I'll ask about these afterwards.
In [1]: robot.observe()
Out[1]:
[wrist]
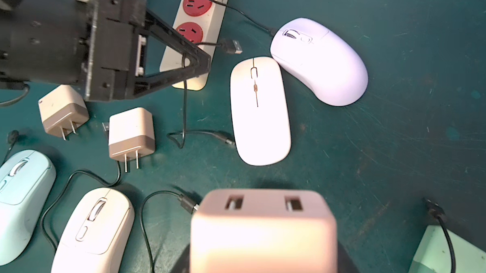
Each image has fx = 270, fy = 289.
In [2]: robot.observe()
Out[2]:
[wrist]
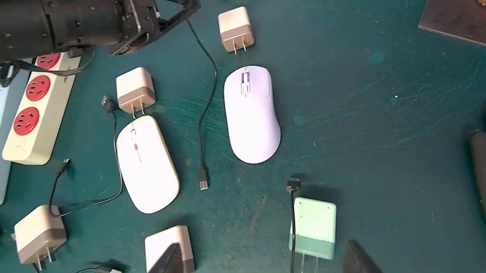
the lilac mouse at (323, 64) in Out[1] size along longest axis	11.2 centimeters
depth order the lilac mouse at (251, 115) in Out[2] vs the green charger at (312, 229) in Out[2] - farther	the lilac mouse
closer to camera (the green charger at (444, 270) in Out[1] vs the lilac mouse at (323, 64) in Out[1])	the green charger
